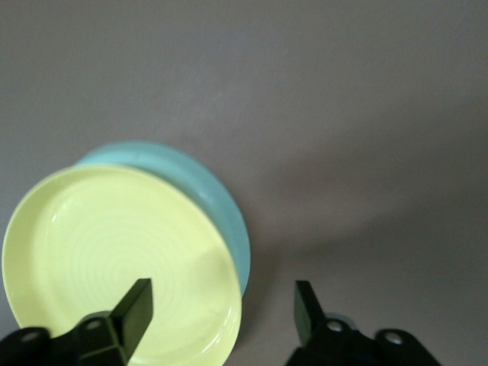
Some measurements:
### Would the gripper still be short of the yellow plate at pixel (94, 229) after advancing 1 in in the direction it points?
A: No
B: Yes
B

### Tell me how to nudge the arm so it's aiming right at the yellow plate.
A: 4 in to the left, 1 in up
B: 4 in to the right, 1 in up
A

